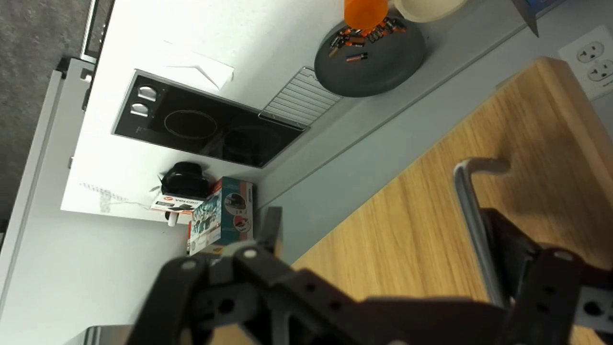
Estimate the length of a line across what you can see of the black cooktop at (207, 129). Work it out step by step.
Actual size ≈ 49.6 cm
Endpoints: (125, 101), (278, 153)
Size in the image = sqrt((278 - 125)^2 + (153 - 101)^2) = 162 px
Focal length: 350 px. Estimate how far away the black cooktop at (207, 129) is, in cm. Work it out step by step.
Depth = focal length * actual size / size in the image = 350 * 49.6 / 162 = 107.2 cm
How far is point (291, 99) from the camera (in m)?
0.97
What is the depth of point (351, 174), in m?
0.99
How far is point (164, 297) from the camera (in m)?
0.09
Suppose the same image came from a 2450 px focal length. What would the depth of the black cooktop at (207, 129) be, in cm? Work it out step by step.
Depth = focal length * actual size / size in the image = 2450 * 49.6 / 162 = 750.1 cm
